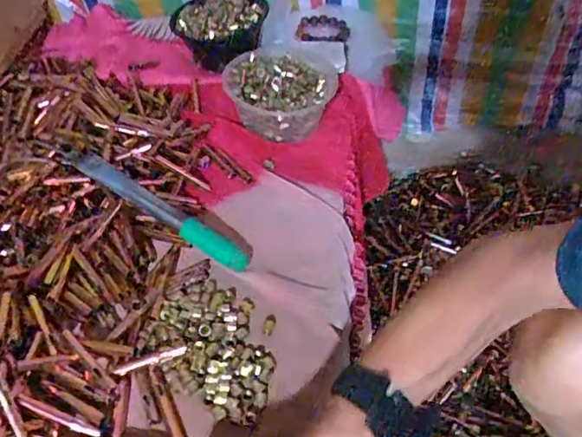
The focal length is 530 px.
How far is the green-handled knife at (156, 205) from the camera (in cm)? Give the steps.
Edge pixels: (73, 152), (247, 266)
True span across the line of sight ≈ 24.5 cm
Span in the image = √((247 − 73)² + (266 − 152)²) = 208 px
Distance from the camera = focal length × true span ÷ span in the image = 530 × 24.5 ÷ 208 = 62.4 cm
